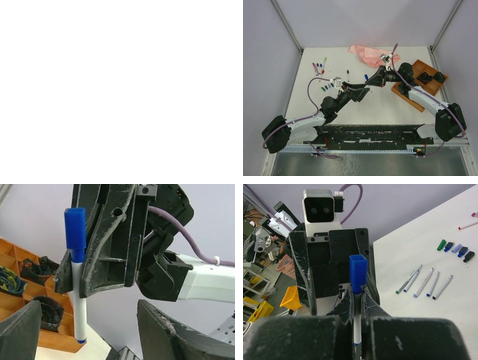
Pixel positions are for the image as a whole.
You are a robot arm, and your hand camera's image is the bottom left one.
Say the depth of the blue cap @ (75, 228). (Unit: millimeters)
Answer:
Looks like 128 mm.
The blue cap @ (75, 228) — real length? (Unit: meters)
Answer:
Approximately 0.03 m.
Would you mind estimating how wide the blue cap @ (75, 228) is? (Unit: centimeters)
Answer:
Approximately 1 cm.
